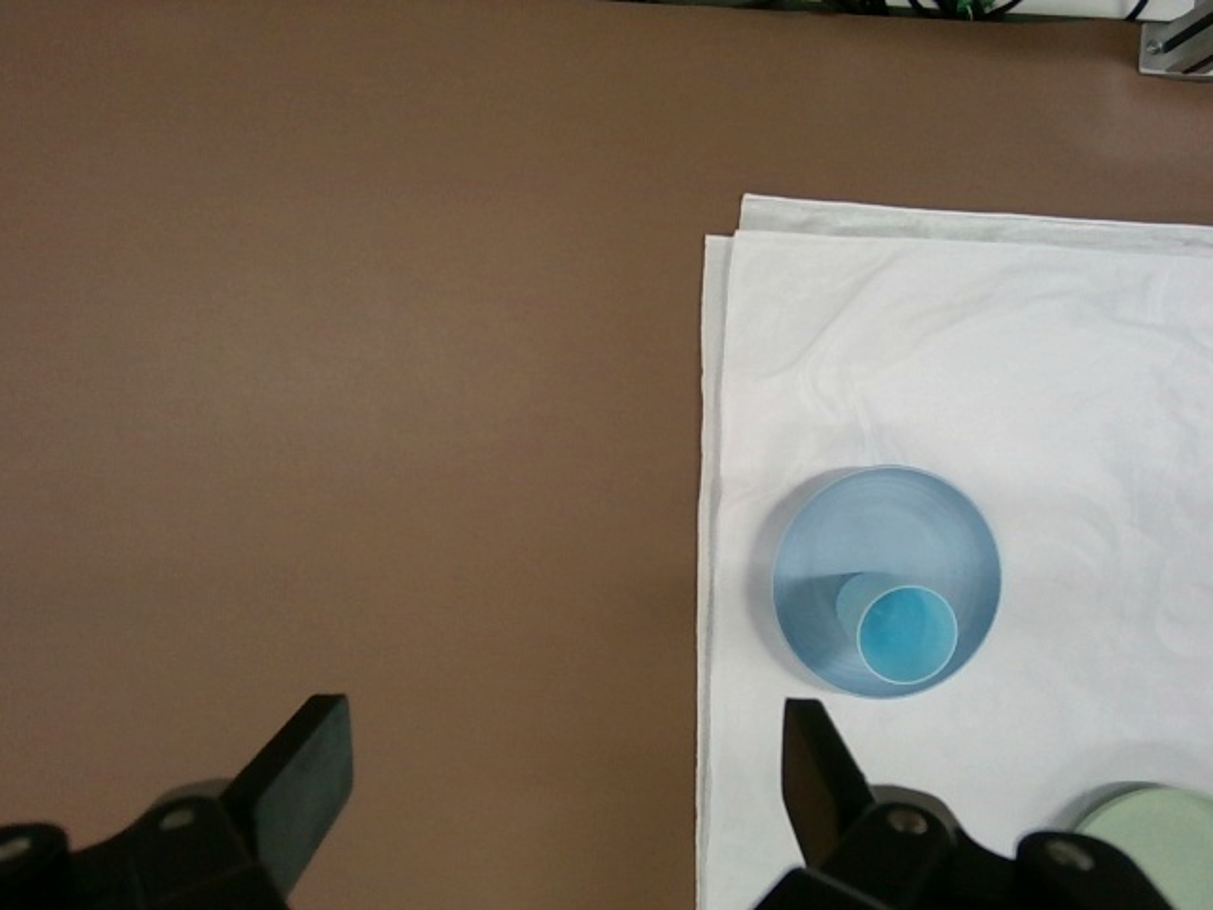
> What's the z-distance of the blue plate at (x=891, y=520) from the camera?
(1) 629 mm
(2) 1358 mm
(1)
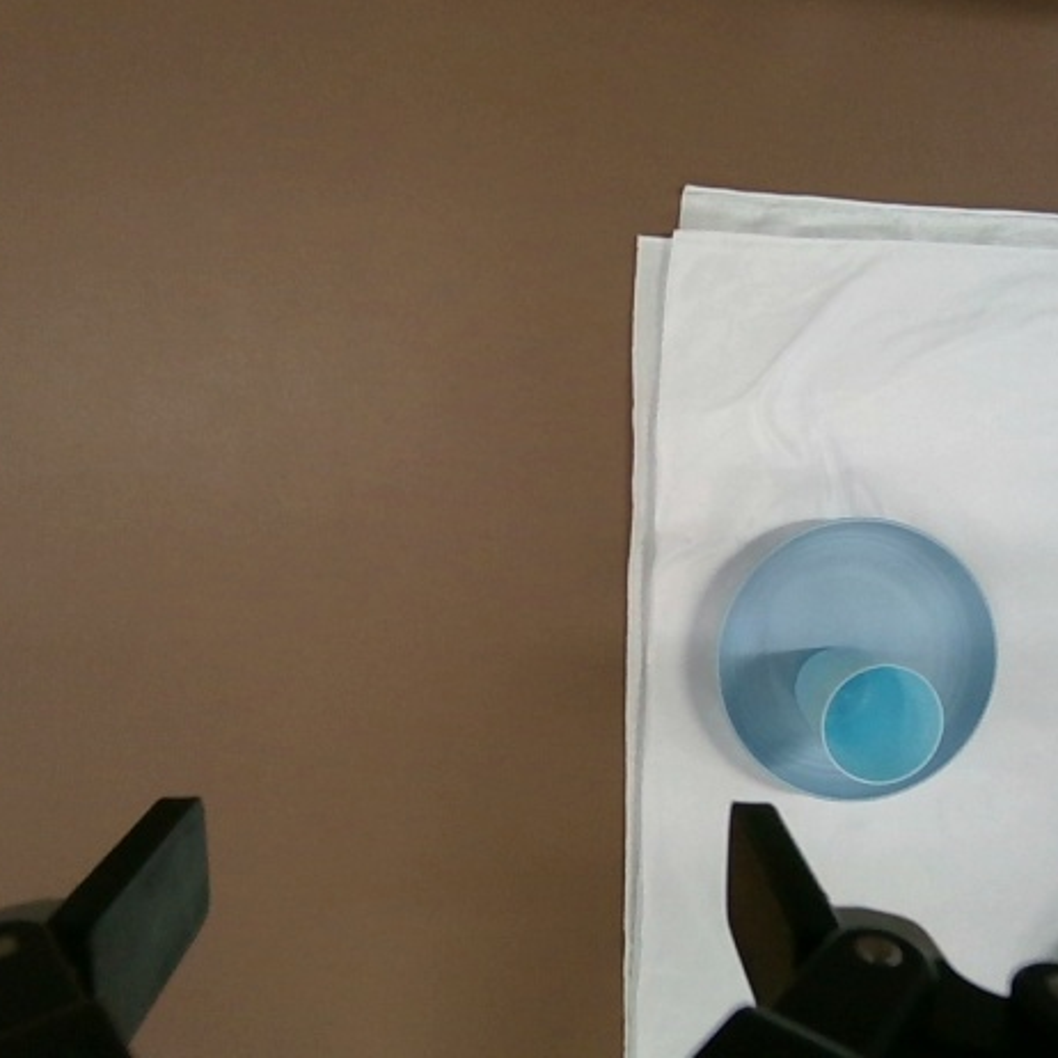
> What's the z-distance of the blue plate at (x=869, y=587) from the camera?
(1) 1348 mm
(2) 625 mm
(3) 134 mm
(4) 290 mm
(2)
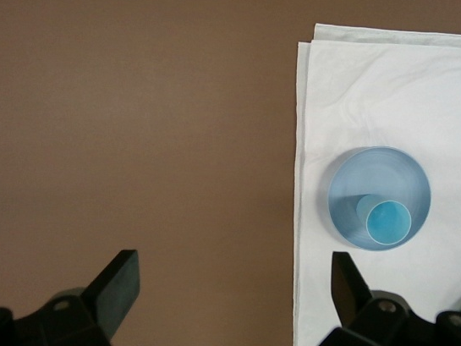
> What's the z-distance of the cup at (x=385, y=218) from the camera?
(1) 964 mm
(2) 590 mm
(2)
